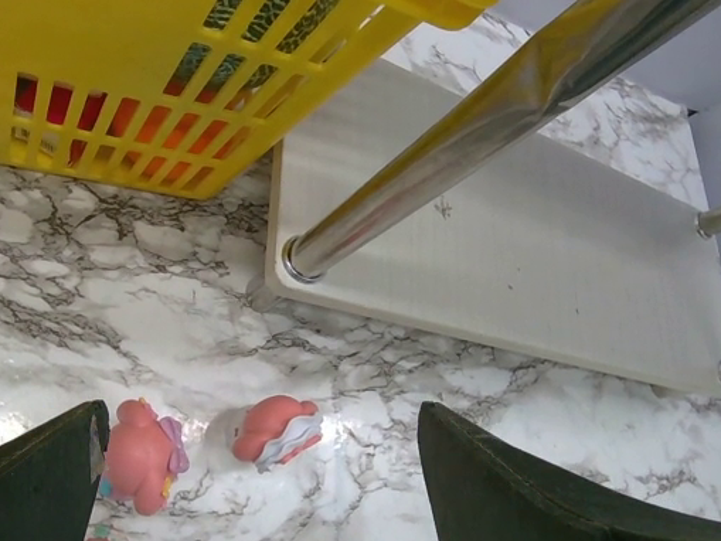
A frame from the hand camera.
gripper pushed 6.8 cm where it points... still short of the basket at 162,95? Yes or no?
Yes
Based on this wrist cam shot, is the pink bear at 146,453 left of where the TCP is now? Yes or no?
Yes
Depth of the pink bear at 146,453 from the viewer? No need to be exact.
28 cm
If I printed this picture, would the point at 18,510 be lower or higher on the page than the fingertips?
Lower
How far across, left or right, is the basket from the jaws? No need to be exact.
5 cm to the left
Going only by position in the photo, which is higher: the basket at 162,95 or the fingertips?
The basket at 162,95
